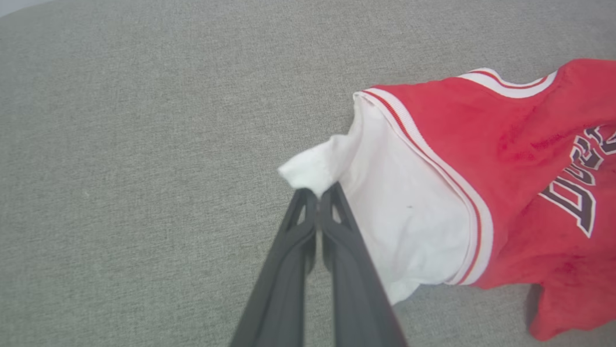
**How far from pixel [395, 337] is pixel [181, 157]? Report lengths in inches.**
Around 8.1 inches, point to point.

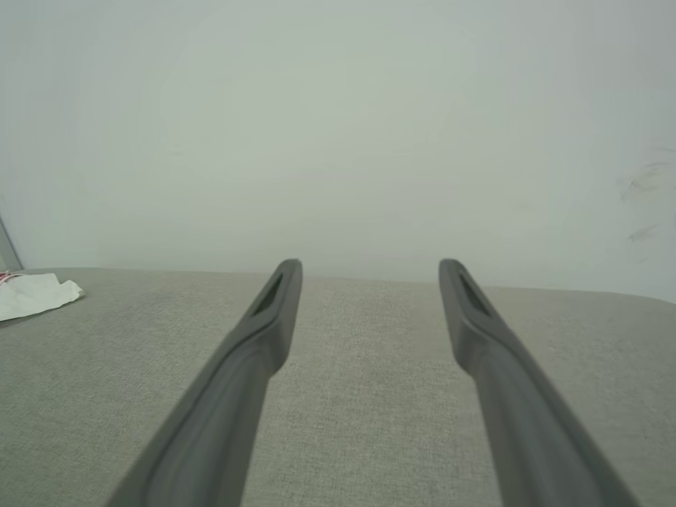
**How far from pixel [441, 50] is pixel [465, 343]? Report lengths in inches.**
Around 22.8 inches, point to point.

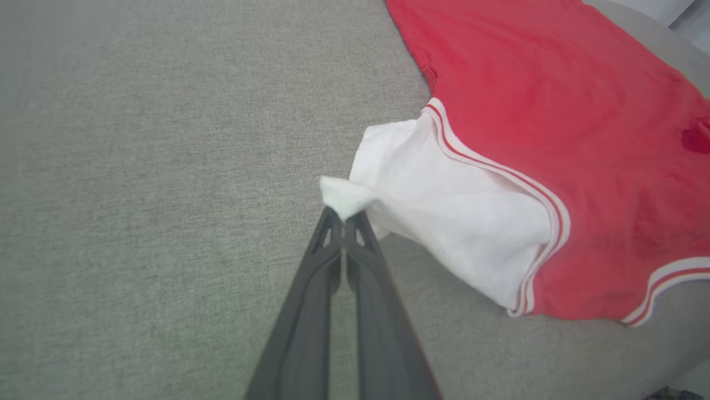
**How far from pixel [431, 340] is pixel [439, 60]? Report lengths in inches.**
Around 8.4 inches, point to point.

